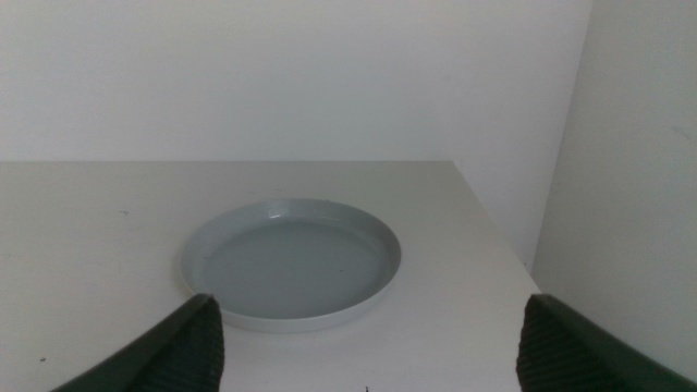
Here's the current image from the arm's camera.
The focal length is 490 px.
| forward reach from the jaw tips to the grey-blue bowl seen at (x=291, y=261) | 29 cm |
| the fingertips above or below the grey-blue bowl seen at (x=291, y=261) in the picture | Below |
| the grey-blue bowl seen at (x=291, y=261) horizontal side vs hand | Left |
